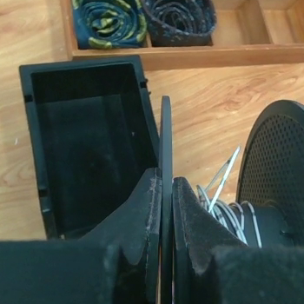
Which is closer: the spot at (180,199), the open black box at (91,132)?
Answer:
The nearer one is the spot at (180,199).
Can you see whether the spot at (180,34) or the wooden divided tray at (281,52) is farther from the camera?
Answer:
The wooden divided tray at (281,52) is the farther one.
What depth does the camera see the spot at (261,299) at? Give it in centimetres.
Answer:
Around 3.1 centimetres.
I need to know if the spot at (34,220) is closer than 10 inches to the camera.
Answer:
nope
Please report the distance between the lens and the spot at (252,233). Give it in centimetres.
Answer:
Its depth is about 18.2 centimetres.
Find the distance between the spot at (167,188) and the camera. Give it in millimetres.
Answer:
It's 118 millimetres away.
